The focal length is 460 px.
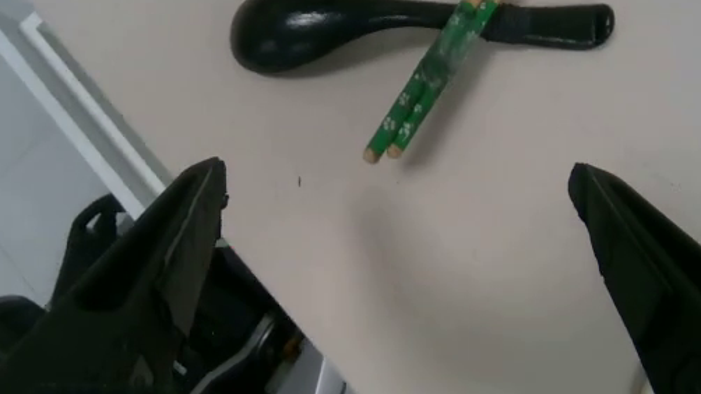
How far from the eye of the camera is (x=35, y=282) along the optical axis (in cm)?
114.9

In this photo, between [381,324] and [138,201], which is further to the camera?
[138,201]

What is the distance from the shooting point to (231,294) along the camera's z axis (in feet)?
2.806

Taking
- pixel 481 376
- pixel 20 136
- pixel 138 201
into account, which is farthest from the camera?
pixel 20 136

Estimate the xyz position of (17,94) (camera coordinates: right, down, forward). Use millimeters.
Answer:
(-831, -257, 1149)

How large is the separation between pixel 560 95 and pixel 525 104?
0.62 inches

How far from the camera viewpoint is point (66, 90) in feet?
1.764

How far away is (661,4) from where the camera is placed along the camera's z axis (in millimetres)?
194

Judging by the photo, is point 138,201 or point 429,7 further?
point 138,201

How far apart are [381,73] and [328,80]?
0.94 inches

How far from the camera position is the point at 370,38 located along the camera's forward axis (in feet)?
0.668

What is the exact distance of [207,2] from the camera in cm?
21.2

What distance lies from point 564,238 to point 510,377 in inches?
2.46

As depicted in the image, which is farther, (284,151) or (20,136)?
(20,136)

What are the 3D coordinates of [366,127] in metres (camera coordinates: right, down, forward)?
(0.007, -0.031, 0.200)

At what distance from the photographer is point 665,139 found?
0.189 m

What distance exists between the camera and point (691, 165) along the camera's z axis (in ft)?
0.615

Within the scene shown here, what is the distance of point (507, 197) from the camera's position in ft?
0.631

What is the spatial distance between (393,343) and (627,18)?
176 mm

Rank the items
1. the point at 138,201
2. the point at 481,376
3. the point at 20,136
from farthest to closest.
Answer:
1. the point at 20,136
2. the point at 138,201
3. the point at 481,376

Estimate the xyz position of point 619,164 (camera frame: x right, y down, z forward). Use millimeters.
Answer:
(116, -14, 190)

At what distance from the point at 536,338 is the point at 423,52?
0.132 m

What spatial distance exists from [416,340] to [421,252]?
3.7cm
